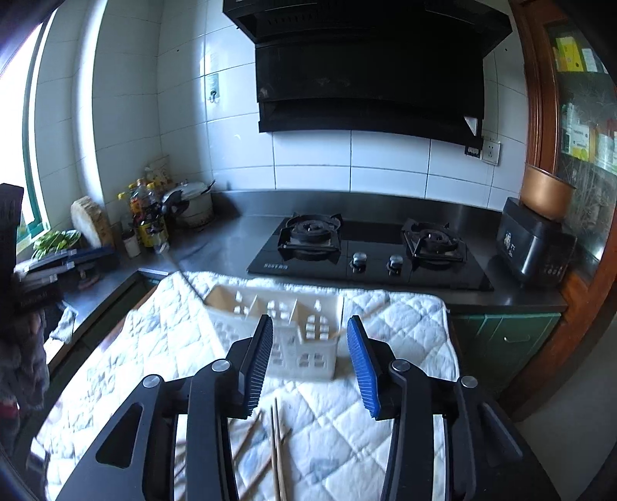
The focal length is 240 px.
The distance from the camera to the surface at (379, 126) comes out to 73.7 centimetres.
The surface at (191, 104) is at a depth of 85.6 centimetres.
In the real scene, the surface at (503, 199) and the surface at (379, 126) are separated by 67.4 centimetres, point to point.
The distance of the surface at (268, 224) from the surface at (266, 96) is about 52.7 centimetres.
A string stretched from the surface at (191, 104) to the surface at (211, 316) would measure 108.5 centimetres.
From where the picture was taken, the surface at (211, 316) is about 30.9 centimetres away.
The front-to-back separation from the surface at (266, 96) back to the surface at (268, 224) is 24.4 centimetres.
